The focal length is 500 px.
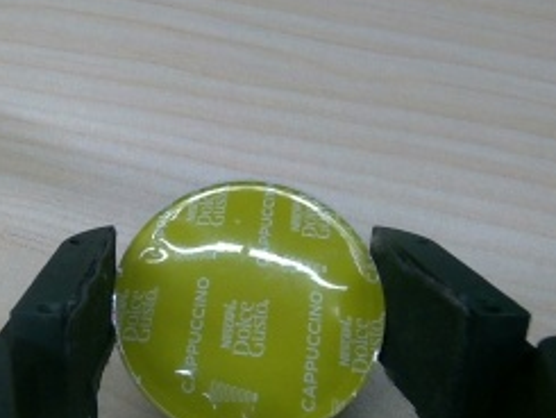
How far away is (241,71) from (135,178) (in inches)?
2.10

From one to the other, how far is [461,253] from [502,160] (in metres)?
0.035

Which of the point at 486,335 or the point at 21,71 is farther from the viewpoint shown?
the point at 21,71

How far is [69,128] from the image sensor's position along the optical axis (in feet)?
0.502

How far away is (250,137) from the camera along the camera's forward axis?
0.155m

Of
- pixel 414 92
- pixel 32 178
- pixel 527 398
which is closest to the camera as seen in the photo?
pixel 527 398

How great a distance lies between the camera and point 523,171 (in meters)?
0.156

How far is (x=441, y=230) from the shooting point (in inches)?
5.68

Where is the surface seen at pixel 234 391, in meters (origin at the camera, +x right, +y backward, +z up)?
(-0.007, -0.075, -0.028)

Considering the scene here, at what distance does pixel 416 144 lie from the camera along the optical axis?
15.8 cm

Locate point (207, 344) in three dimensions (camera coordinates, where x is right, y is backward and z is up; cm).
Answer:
(-1.1, -7.8, -2.2)

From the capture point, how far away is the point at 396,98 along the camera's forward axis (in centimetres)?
16.7

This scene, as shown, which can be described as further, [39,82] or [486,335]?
[39,82]

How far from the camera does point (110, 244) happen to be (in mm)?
87

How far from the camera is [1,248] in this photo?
0.132 meters

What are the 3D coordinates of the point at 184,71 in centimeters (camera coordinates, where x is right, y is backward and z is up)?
(-3.2, -16.7, 4.7)

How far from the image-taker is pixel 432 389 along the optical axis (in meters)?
0.080

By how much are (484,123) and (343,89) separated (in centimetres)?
4.4

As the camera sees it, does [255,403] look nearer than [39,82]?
Yes

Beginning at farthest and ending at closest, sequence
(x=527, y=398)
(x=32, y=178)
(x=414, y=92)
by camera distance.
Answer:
(x=414, y=92) > (x=32, y=178) > (x=527, y=398)

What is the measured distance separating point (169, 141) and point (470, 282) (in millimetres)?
102

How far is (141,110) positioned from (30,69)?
0.151ft

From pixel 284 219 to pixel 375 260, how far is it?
0.069 ft
